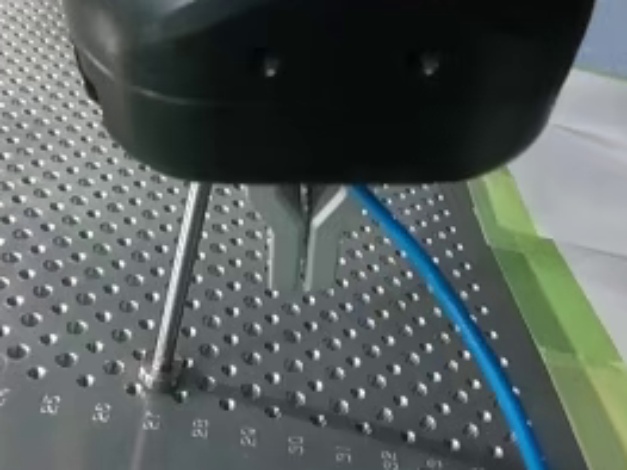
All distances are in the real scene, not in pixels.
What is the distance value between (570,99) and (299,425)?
2.011 ft

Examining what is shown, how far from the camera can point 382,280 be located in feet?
1.342

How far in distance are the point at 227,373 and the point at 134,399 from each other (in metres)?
0.048

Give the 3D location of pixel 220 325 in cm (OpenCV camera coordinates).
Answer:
(-4.4, 4.3, 34.3)

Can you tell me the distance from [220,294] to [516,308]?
0.566ft

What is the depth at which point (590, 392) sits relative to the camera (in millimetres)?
380

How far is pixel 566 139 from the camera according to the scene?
69.6 cm

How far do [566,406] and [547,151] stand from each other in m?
0.337

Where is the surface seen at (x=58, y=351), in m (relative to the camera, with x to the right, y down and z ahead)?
(-0.108, 0.050, 0.299)

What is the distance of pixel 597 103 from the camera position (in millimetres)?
816

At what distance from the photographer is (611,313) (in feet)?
1.466

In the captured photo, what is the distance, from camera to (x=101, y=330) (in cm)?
31.7

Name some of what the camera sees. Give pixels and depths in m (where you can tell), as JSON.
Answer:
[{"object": "thin upright post", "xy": [177, 285], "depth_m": 0.275}, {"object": "blue cable", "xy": [461, 328]}]

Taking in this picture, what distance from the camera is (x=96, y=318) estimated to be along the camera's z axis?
32.3cm

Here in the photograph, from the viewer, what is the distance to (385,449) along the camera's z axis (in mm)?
308

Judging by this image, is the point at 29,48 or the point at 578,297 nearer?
the point at 578,297

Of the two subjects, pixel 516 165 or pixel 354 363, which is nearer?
pixel 354 363

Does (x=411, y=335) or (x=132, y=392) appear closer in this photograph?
(x=132, y=392)
